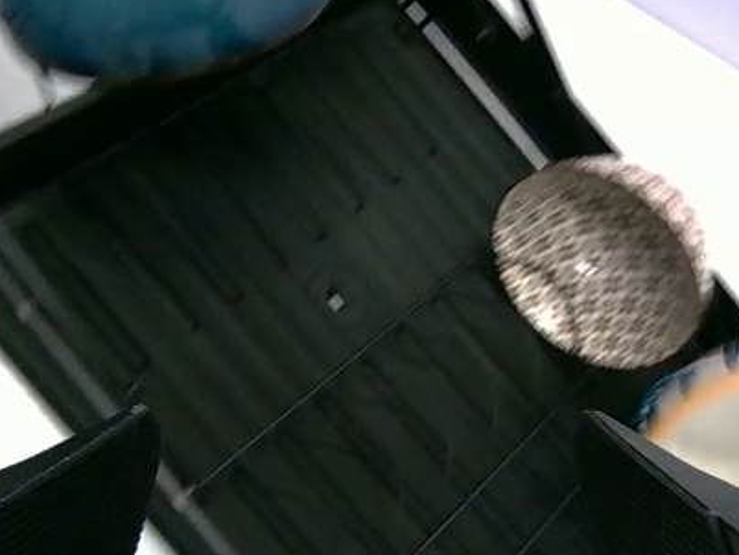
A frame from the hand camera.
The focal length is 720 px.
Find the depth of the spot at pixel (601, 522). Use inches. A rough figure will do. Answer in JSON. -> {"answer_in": 5}
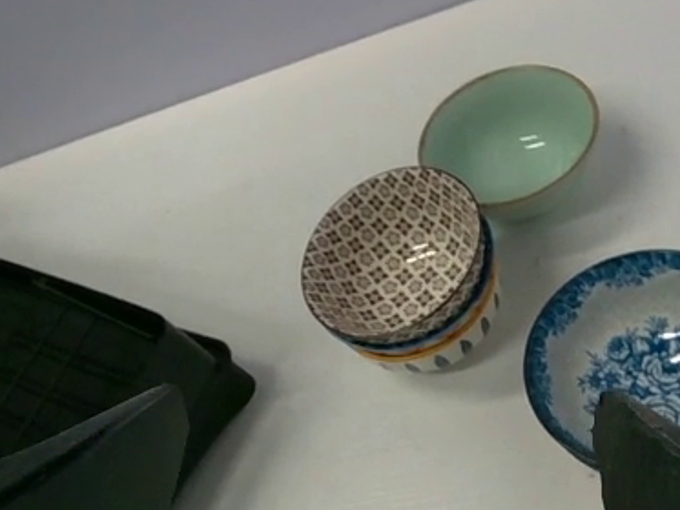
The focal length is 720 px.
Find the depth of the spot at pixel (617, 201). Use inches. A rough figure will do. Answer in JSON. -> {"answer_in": 19}
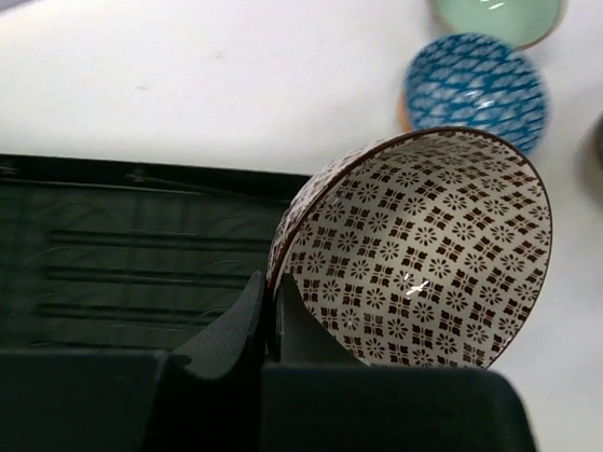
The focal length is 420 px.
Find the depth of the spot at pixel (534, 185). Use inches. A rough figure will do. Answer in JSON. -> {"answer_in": 6}
